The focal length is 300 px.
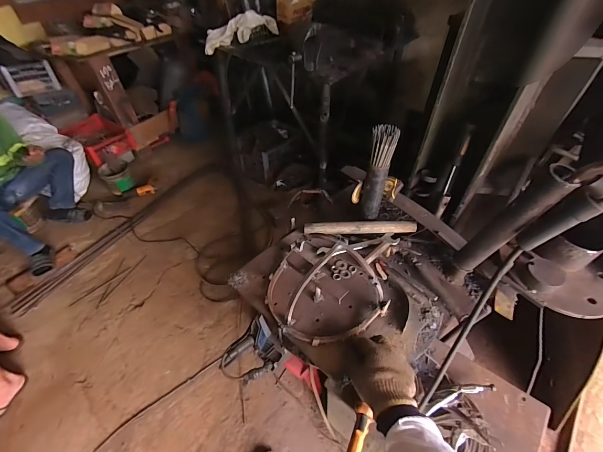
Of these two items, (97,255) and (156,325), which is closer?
(156,325)

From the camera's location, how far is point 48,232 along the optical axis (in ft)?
5.917

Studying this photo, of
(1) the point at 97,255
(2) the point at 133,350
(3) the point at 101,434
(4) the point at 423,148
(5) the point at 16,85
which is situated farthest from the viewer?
(5) the point at 16,85

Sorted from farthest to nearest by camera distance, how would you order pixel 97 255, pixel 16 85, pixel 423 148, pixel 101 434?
1. pixel 16 85
2. pixel 97 255
3. pixel 101 434
4. pixel 423 148

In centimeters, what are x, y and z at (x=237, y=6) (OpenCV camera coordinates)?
(-44.9, -154.2, 213.3)

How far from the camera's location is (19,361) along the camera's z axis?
4.328 ft

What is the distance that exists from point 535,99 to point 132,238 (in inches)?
75.59

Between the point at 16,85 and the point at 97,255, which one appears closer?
the point at 97,255

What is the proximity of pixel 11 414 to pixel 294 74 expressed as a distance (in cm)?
175.3

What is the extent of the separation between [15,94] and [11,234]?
3.368 ft

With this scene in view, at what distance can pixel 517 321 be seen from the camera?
1.118 metres

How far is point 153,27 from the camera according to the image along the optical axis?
1883mm

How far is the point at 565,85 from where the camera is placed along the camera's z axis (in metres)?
0.623

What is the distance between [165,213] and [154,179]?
11.92 inches

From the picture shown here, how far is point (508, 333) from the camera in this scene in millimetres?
1164

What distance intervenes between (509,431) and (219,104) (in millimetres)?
2733

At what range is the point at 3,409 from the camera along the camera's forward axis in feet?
3.929

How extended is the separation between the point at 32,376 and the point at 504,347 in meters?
1.969

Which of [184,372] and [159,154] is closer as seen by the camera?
[184,372]

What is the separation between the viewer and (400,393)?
0.474m

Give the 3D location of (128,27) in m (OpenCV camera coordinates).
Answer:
(-1.026, -1.180, 1.808)

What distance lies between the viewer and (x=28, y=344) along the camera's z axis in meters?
1.391

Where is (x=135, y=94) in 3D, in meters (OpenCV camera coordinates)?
(-1.109, -0.879, 2.026)
